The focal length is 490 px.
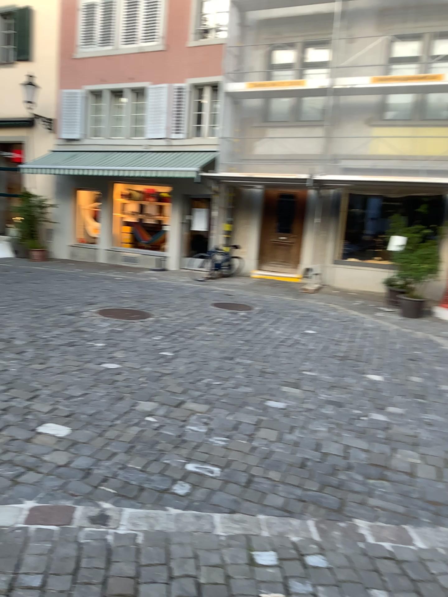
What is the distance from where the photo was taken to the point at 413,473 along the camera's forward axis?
9.64 ft

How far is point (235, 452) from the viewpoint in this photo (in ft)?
9.80

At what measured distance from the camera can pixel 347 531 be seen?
2.31 meters

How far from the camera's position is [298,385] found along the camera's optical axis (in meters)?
4.41

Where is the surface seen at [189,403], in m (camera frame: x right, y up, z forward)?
(-0.26, -0.84, 3.72)

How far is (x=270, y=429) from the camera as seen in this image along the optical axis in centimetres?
338

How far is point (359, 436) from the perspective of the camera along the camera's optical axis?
3396mm

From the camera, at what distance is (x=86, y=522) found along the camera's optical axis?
2.17 metres

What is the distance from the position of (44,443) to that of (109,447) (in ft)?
1.24

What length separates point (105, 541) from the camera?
2.05 meters

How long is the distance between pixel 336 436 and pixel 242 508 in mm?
1163

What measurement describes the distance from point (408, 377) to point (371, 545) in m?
2.99

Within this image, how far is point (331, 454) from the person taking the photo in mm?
3074

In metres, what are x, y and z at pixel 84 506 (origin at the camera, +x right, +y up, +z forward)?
(-0.65, -1.00, 2.30)

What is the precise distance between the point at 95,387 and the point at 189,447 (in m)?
1.18

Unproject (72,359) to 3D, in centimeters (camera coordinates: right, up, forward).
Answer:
(-137, -61, 449)
